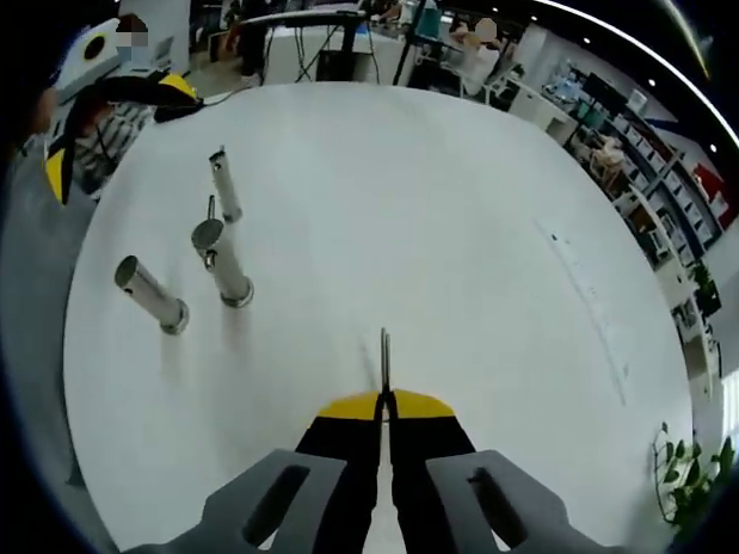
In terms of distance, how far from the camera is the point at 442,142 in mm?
338

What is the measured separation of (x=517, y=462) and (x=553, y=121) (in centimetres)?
386.8

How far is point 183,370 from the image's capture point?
0.125 meters

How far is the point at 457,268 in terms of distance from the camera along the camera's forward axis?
211 mm

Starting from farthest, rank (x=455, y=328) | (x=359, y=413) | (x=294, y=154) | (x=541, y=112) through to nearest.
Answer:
(x=541, y=112) > (x=294, y=154) > (x=455, y=328) > (x=359, y=413)

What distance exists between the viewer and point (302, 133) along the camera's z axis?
282 millimetres

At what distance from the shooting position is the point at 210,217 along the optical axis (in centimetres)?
11.8

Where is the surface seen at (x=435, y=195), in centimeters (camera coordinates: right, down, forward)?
(7.1, -8.9, 25.8)

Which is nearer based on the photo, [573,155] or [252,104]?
[252,104]

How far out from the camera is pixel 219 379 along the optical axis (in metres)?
0.130

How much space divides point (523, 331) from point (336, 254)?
174 millimetres

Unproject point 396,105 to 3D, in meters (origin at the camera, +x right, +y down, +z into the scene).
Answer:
(0.048, -0.320, 0.392)

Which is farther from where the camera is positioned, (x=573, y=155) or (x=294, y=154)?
(x=573, y=155)

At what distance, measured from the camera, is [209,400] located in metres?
0.121

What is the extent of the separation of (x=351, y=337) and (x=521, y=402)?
0.145 m

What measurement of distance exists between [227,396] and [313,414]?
5.5 cm

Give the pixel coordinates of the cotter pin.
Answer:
(385, 361)

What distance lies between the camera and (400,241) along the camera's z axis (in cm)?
21.3
